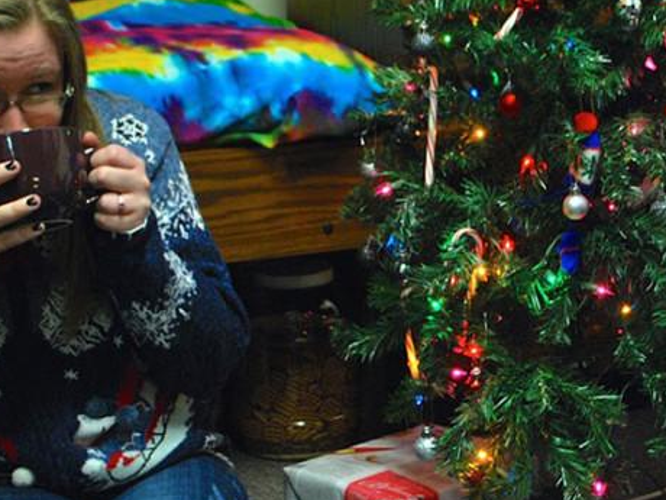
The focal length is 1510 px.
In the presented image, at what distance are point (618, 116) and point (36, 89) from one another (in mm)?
730

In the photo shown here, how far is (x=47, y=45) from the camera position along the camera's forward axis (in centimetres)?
162

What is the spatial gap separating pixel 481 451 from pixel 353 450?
32 cm

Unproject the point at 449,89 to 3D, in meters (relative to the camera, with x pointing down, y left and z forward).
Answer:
(-0.20, -0.15, 1.92)

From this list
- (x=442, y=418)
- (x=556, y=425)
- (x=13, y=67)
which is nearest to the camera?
(x=13, y=67)

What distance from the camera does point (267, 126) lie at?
7.51 feet

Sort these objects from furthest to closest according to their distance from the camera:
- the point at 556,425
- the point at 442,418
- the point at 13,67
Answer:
the point at 442,418
the point at 556,425
the point at 13,67

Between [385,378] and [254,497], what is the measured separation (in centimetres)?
36

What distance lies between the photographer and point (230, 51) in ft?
7.67

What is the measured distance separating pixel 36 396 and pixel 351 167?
0.78 meters

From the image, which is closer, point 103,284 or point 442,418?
point 103,284

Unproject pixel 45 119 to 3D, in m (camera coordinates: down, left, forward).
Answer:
(-0.14, 0.30, 1.62)

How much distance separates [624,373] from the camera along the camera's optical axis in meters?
2.05

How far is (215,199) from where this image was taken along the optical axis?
2.30 meters

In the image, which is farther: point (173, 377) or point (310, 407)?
point (310, 407)

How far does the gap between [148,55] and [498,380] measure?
2.59ft

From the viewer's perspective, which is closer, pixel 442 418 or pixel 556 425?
pixel 556 425

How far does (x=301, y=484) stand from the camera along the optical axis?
206cm

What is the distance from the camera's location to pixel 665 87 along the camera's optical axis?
1908mm

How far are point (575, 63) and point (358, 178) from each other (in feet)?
2.03

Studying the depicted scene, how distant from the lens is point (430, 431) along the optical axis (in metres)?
2.03

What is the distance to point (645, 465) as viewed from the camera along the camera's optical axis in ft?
7.68

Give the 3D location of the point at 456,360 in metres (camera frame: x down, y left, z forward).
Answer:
(0.14, -0.16, 1.94)
